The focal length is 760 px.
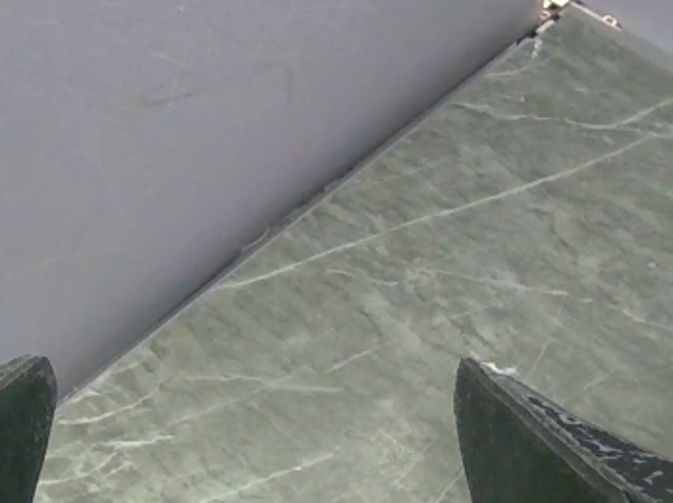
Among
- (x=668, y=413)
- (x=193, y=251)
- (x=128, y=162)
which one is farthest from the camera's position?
(x=193, y=251)

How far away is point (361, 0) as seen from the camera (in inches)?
17.77

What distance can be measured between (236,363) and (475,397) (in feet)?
1.07

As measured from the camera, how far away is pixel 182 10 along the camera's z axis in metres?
0.35

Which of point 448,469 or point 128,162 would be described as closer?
point 128,162

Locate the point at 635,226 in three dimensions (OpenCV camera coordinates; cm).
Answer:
(19.5, -1.6, 51.1)

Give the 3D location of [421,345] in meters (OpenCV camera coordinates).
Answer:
(0.051, 0.058, 0.461)

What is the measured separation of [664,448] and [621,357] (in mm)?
57

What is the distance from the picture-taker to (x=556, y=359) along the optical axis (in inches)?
17.99

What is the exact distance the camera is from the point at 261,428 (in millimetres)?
430

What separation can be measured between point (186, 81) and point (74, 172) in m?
0.07

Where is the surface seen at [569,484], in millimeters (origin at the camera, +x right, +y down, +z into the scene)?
(30, 30, 99)

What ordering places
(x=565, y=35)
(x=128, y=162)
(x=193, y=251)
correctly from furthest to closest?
(x=565, y=35), (x=193, y=251), (x=128, y=162)

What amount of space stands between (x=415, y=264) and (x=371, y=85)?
0.13 metres

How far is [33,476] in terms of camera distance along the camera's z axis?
131 mm

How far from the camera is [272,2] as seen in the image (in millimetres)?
393

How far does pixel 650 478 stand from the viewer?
3.56 inches

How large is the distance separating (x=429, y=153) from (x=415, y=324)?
13.8cm

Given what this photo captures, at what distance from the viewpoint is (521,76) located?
0.59m

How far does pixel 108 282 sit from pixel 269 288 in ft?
0.34

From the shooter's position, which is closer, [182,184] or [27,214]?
[27,214]

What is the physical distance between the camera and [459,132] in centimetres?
55.5

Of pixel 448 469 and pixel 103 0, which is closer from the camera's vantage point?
pixel 103 0
